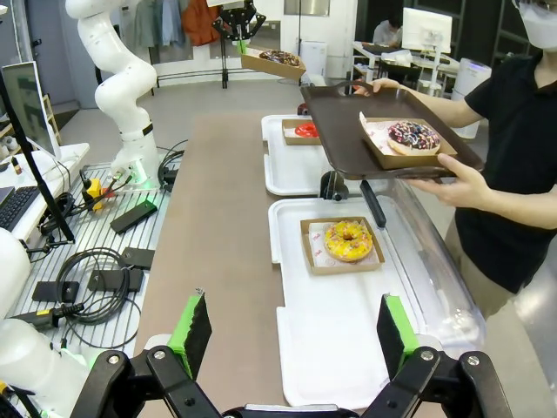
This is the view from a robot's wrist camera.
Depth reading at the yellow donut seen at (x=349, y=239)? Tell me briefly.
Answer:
Approximately 611mm.
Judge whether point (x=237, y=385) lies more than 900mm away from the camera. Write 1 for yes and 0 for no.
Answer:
0
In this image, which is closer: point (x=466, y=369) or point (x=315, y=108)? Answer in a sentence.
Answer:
Pretty sure it's point (x=466, y=369).
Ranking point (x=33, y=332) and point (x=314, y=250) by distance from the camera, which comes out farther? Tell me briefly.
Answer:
Farther: point (x=314, y=250)
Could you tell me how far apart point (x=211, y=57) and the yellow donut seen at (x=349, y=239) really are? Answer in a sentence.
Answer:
It's about 3756mm.
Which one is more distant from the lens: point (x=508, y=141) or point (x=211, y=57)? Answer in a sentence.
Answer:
My answer is point (x=211, y=57).
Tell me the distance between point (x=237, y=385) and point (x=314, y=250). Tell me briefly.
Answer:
Best guess: 300mm.
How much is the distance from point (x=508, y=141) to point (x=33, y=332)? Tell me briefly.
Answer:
~894mm
